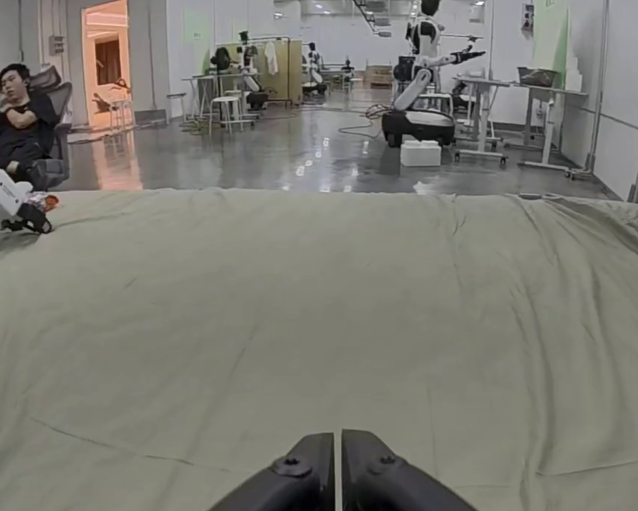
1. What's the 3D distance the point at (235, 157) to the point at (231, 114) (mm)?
That's roughly 1979 mm.
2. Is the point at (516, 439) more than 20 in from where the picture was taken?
no
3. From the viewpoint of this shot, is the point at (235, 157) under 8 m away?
yes
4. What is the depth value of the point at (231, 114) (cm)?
Depth: 564.4 cm.
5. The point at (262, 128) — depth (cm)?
522.5 cm, roughly.
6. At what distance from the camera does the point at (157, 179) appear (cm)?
340.5 cm, roughly.
